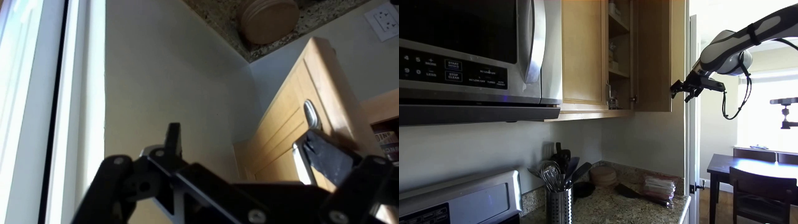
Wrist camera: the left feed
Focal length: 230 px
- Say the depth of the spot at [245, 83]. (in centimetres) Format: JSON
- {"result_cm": 76.5}
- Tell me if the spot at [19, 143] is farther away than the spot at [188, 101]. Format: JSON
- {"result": false}
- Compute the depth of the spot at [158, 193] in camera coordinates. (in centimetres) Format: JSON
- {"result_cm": 11.6}
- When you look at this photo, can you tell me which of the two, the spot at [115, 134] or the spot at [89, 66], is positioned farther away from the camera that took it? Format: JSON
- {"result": "spot at [89, 66]"}
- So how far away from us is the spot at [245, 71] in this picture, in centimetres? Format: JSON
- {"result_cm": 81.8}
